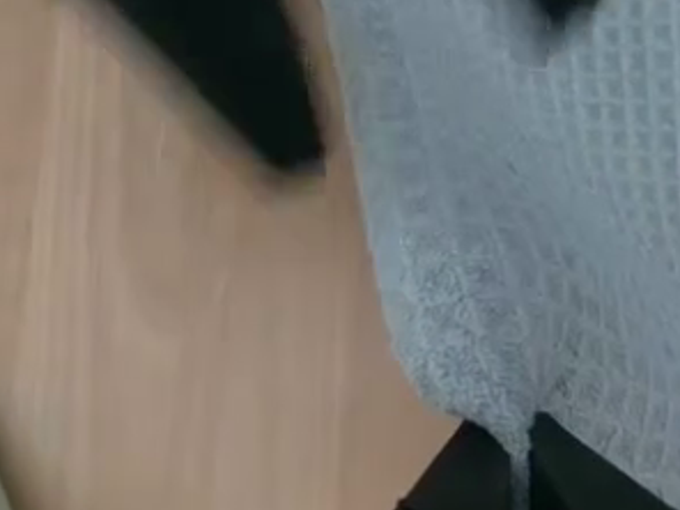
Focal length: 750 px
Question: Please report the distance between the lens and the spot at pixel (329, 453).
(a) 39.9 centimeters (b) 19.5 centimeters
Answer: (b) 19.5 centimeters

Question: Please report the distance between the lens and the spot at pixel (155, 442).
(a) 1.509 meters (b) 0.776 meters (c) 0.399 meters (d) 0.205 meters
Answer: (d) 0.205 meters

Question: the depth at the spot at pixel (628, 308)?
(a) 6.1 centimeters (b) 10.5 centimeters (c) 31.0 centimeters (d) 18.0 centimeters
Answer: (d) 18.0 centimeters

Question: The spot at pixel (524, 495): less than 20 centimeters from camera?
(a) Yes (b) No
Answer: (a) Yes

